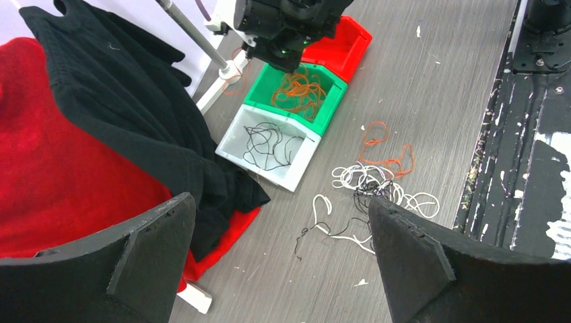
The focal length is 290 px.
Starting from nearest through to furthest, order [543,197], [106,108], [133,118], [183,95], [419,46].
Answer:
[106,108] → [133,118] → [543,197] → [419,46] → [183,95]

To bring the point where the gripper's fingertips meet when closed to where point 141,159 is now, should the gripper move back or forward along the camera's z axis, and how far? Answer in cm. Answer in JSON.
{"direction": "forward", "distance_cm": 17.3}

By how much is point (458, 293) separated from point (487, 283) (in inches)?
0.49

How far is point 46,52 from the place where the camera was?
11.67 inches

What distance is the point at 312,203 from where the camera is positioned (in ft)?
1.821

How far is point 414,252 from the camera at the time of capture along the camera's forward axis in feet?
0.311

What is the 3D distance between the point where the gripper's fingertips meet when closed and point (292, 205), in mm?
427

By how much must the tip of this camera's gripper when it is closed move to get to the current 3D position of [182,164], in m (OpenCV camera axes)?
(-0.120, -0.016, 0.199)

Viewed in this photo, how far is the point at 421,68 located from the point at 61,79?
0.563 m

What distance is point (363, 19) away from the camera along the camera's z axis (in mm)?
661

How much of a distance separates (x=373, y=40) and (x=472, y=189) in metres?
0.372

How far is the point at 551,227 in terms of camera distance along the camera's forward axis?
1.275 ft

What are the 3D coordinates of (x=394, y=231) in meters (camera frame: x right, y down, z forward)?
(0.042, 0.026, 0.112)

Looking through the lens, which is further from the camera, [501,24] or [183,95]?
[183,95]

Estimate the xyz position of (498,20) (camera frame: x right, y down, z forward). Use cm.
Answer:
(39.0, -26.1, 52.5)

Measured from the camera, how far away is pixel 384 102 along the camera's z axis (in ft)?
1.854

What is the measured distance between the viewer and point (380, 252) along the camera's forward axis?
0.130 metres

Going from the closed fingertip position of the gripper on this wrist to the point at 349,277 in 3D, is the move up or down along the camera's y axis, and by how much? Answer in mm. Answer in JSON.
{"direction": "down", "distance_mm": 171}

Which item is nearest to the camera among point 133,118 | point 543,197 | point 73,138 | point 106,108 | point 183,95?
point 106,108

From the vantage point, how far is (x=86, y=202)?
0.430 m

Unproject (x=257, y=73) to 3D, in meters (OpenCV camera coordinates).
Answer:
(-0.071, -0.232, 0.747)

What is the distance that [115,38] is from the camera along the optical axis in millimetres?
516

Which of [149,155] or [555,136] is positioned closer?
[149,155]

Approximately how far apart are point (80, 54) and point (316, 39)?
11.78 inches

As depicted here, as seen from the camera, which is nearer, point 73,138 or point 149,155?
point 149,155

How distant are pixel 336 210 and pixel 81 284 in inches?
19.20

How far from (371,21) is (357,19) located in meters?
0.036
